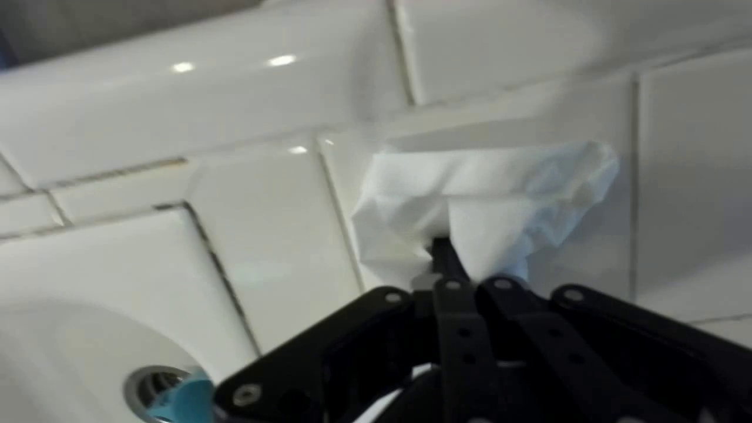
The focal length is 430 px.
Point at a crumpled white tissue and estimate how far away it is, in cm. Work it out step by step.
Pixel: (499, 200)
Opposite edges: (352, 223), (588, 210)
Size in the image = sqrt((588 - 352)^2 + (223 - 210)^2) = 236 px
True size ≈ 8.6 cm
Depth = focal length * true size / size in the image = 430 * 8.6 / 236 = 15.7 cm
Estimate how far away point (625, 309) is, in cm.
11.3
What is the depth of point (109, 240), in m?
0.180
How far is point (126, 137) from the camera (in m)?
0.158
